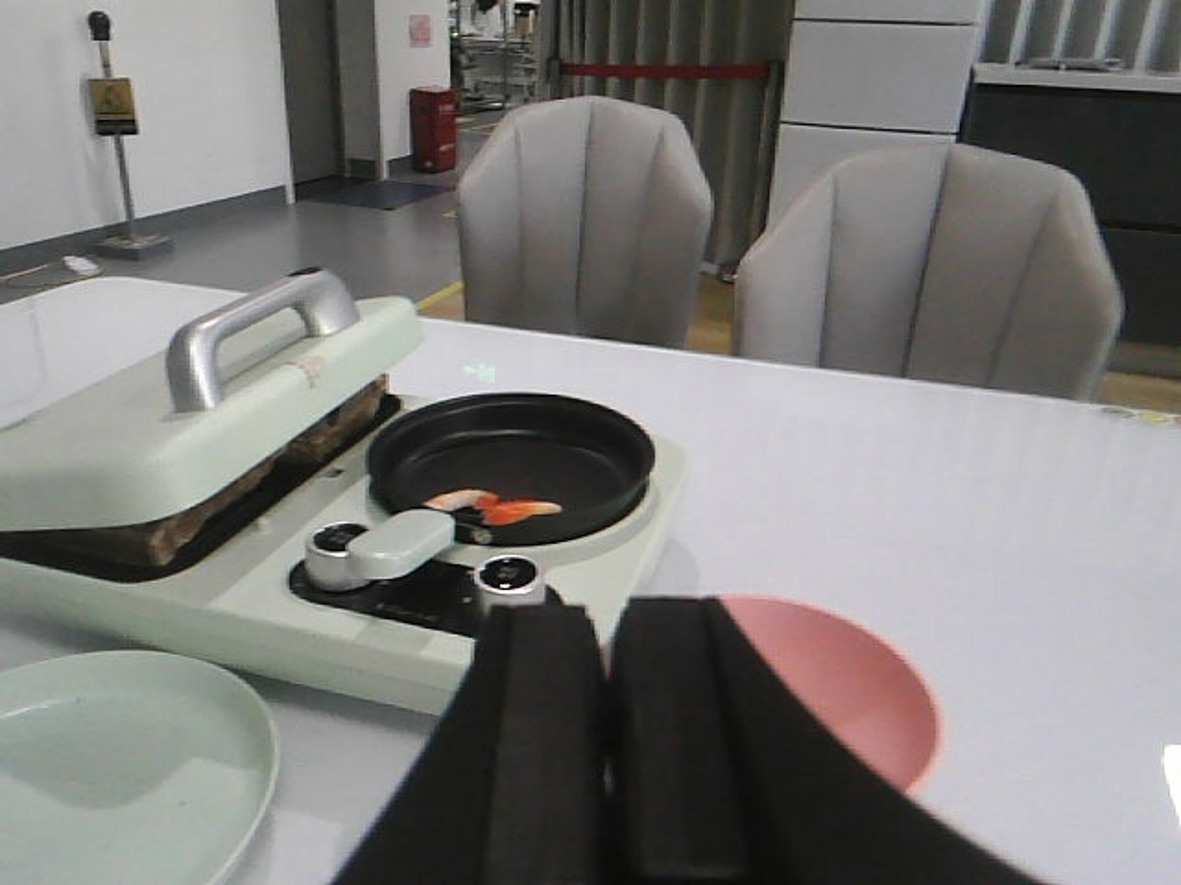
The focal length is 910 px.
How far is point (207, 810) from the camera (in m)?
0.369
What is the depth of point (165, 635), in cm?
42.6
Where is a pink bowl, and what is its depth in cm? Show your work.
Position in the image: (868, 701)
Edge pixels: (771, 598), (934, 761)
Apparent span = √((934 − 771)² + (761 − 598)²) = 231 px
True span ≈ 9.7 cm
Depth = focal length × true span / apparent span = 910 × 9.7 / 231 = 38.2 cm
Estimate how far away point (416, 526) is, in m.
0.407
